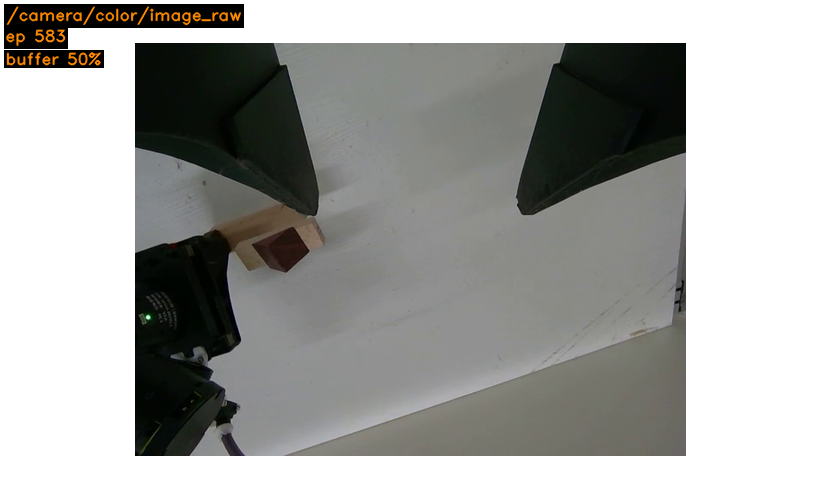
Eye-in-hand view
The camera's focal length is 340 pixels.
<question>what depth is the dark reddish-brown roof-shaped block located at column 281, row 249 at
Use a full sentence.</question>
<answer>The camera is separated from the dark reddish-brown roof-shaped block located at column 281, row 249 by 11.3 inches.</answer>
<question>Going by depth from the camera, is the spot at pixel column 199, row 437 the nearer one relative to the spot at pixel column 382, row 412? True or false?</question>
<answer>True</answer>
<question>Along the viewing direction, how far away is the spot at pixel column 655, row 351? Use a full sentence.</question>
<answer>The z-distance from the camera to the spot at pixel column 655, row 351 is 21.0 inches.</answer>
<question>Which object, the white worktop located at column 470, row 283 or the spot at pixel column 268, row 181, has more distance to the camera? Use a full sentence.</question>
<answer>Of the white worktop located at column 470, row 283 and the spot at pixel column 268, row 181, the one with the larger depth is the white worktop located at column 470, row 283.</answer>
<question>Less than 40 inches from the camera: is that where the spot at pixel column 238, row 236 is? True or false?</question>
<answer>True</answer>
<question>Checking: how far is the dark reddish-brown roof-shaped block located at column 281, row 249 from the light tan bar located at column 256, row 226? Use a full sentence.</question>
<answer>Between the dark reddish-brown roof-shaped block located at column 281, row 249 and the light tan bar located at column 256, row 226, the distance is 3.8 inches.</answer>
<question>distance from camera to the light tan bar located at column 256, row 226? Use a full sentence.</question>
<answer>The distance from the camera to the light tan bar located at column 256, row 226 is 14.3 inches.</answer>
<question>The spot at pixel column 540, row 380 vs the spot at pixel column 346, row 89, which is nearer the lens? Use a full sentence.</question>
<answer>Comparing how far the spot at pixel column 540, row 380 and the spot at pixel column 346, row 89 are from the camera, the nearer is the spot at pixel column 346, row 89.</answer>
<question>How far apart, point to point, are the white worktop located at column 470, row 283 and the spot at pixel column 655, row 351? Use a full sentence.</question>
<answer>Between the white worktop located at column 470, row 283 and the spot at pixel column 655, row 351, the distance is 13.4 inches.</answer>
